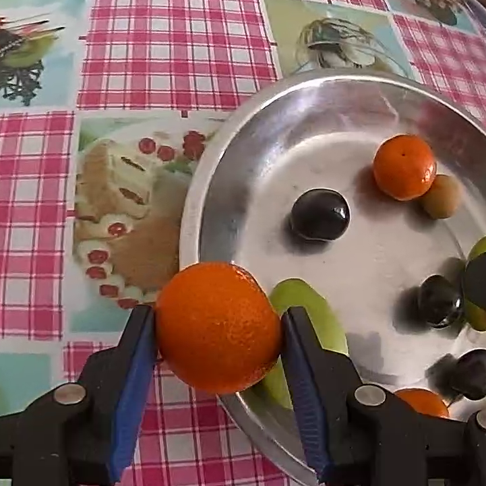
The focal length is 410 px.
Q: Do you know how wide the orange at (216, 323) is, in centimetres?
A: 3 centimetres.
